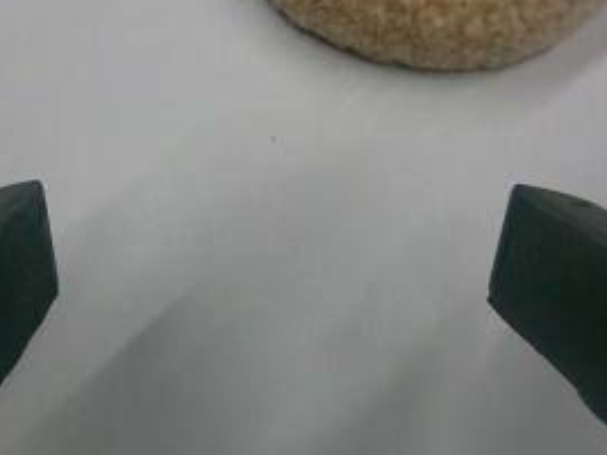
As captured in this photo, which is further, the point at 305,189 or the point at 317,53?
the point at 317,53

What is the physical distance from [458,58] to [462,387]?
9.8 cm

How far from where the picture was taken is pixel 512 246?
90 mm

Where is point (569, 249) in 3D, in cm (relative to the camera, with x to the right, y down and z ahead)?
(4.0, 0.3, 8.0)

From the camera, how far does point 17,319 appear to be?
0.074m

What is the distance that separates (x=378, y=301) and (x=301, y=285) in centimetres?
1.9

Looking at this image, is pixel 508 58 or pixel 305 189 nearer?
pixel 305 189

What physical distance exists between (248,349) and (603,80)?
144mm

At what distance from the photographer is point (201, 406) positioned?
107mm

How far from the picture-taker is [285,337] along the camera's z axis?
4.62 inches

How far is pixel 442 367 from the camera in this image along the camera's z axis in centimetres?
11.8

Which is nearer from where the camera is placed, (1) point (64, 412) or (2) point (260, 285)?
(1) point (64, 412)

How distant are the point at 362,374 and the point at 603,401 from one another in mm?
50

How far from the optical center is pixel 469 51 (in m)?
0.155

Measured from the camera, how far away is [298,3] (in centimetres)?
15.8

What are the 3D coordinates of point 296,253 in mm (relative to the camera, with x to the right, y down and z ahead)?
(-2, 7, 129)

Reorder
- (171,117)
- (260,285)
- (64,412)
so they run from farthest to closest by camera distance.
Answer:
1. (171,117)
2. (260,285)
3. (64,412)

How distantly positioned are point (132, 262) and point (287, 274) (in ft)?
0.131

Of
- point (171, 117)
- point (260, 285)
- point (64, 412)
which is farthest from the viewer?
point (171, 117)

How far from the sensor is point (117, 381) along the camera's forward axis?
10.8 cm

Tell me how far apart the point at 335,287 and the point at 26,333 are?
0.072 metres

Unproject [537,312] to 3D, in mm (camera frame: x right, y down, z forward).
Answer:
(38, 14, 86)

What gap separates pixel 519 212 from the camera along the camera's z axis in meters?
0.089
